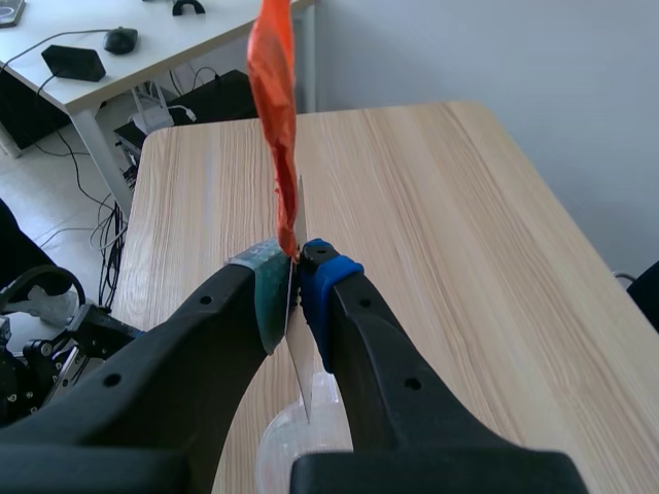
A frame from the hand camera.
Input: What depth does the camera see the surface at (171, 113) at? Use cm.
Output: It's about 112.9 centimeters away.
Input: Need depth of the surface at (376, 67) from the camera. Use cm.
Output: Approximately 105.0 centimeters.
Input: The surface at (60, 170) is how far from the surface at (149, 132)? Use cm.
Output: My estimate is 96.1 centimeters.
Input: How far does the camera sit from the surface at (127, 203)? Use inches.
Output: It's 38.0 inches away.
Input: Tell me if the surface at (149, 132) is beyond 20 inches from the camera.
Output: Yep
